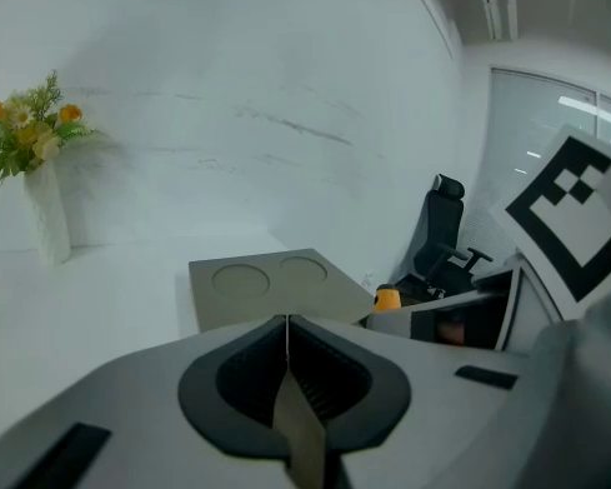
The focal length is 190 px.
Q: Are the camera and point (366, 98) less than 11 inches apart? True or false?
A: false
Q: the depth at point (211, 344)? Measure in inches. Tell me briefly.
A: Depth: 2.9 inches.
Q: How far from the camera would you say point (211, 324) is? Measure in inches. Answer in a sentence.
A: Its depth is about 6.7 inches.
